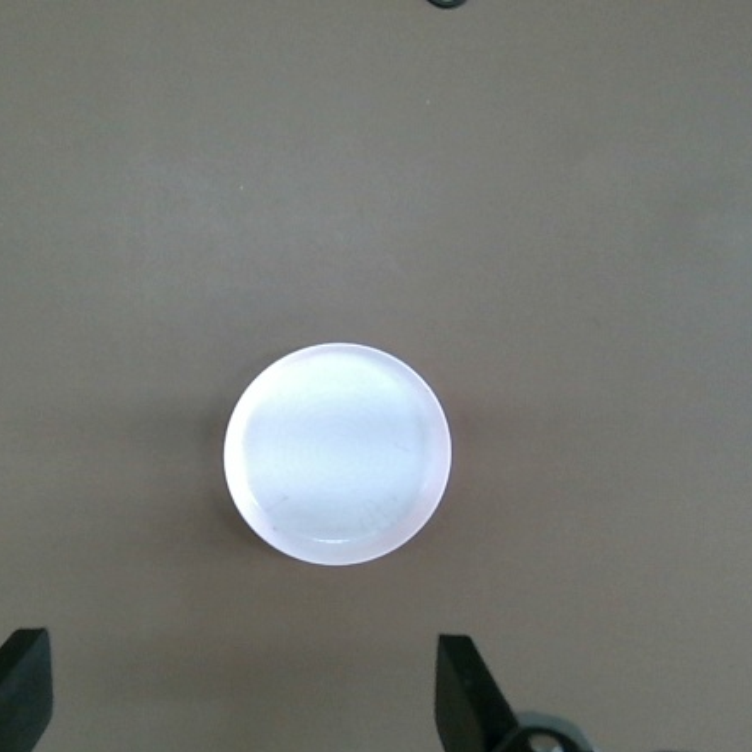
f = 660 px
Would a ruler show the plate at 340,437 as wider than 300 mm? No.
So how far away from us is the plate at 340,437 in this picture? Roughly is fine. 54 cm.
